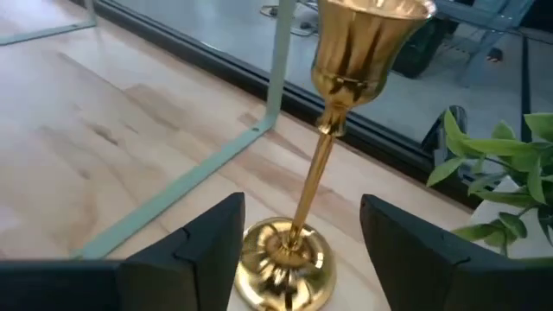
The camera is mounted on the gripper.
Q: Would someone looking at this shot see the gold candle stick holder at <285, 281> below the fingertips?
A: yes
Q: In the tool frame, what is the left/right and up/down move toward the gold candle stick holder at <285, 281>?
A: left: 6 mm, then down: 71 mm
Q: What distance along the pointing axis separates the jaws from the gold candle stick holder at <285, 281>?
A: 34 mm
